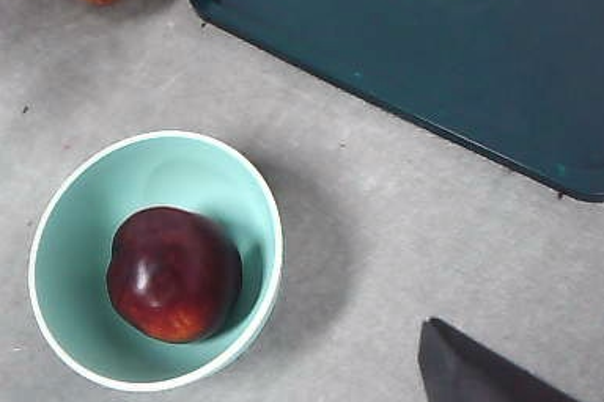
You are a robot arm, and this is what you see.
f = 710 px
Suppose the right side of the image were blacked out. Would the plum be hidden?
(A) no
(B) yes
A
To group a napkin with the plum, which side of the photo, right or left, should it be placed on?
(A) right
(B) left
B
